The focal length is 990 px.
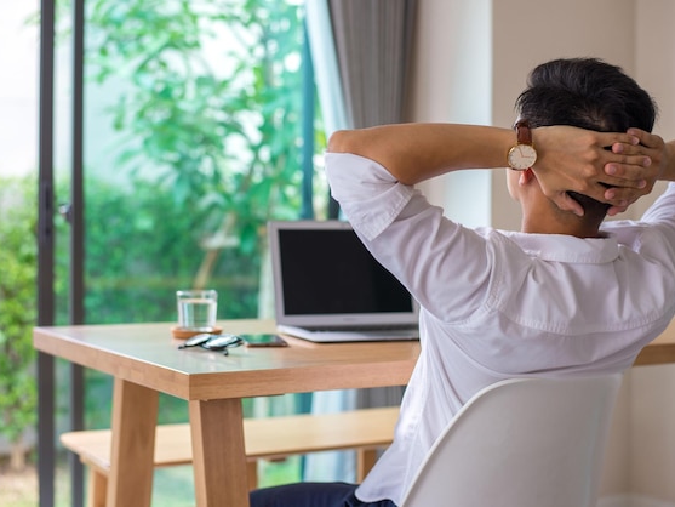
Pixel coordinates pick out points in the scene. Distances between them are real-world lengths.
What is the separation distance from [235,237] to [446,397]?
2.68 meters

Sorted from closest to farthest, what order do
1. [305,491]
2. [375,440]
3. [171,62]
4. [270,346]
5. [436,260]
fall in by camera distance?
[436,260] → [305,491] → [270,346] → [375,440] → [171,62]

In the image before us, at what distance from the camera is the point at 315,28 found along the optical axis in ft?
11.1

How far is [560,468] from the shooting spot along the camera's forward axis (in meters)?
1.17

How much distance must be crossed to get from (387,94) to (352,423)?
1246 millimetres

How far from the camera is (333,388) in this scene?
1.72 m

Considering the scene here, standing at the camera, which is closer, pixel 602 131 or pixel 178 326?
pixel 602 131

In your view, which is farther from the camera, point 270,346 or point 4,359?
point 4,359

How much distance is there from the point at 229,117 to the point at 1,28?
3.30ft

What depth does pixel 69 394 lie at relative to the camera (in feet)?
10.4

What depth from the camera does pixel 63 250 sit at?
330 cm

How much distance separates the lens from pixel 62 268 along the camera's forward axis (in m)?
3.37

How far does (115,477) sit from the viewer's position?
2052 millimetres

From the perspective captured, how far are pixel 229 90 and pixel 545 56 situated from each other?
1233 mm

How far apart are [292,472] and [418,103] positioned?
1518 millimetres

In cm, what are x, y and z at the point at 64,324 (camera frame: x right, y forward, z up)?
(-89, 323, -23)

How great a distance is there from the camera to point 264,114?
3.81m

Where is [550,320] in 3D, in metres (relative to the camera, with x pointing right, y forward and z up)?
(0.25, 1.16, -0.08)

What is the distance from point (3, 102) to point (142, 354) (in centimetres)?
255

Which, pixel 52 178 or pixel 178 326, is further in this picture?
pixel 52 178

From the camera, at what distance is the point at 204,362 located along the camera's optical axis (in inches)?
65.8

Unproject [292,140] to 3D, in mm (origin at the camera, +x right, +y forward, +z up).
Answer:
(-171, 3765, 432)

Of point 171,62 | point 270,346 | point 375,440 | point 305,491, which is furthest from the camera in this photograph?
point 171,62
